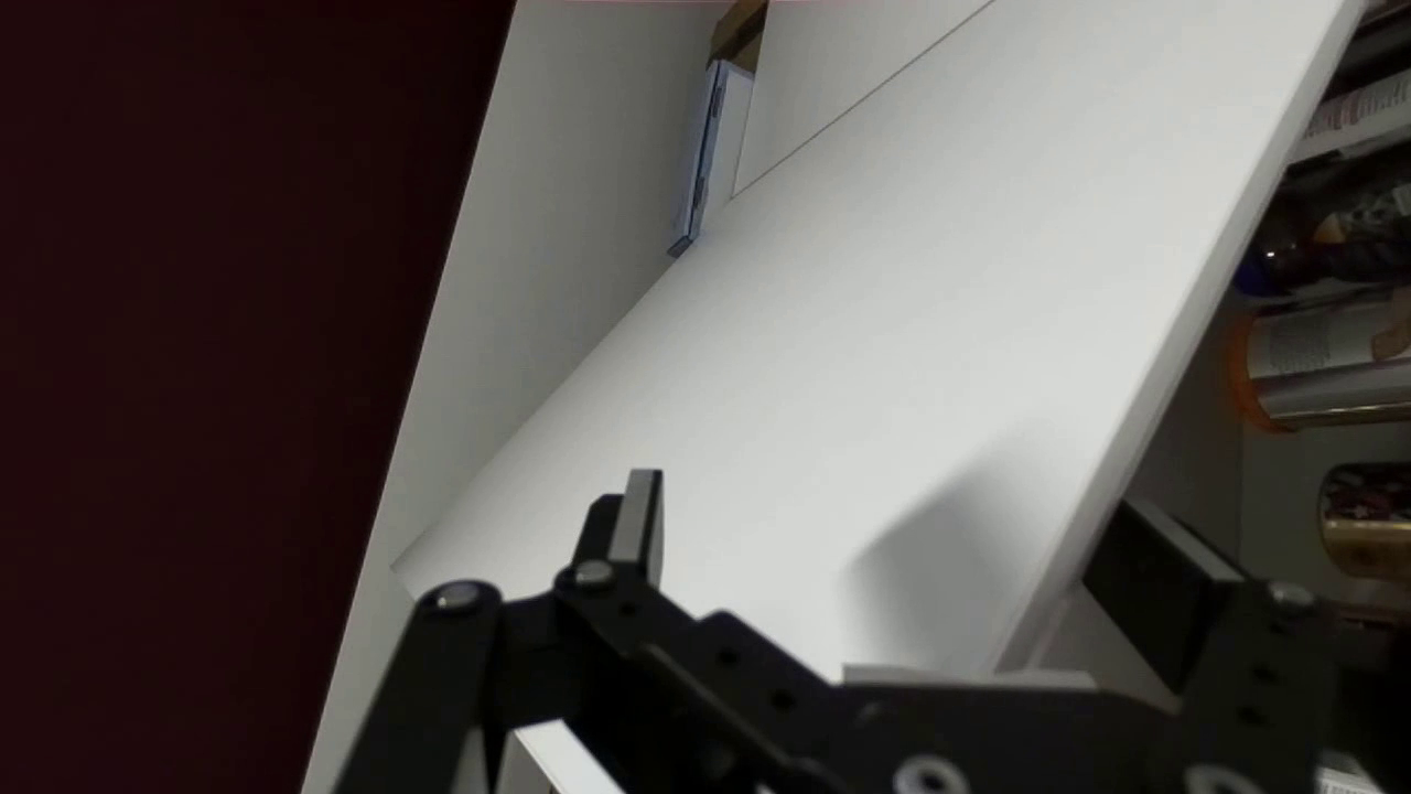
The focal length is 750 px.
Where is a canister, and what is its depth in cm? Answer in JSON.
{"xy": [1329, 364], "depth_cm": 40.3}
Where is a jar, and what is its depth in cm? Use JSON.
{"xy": [1368, 518], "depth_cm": 46.3}
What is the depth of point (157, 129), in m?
1.214
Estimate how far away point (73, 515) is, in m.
1.115
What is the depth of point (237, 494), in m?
1.203
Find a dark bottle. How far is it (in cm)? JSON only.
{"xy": [1360, 237], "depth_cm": 40.4}
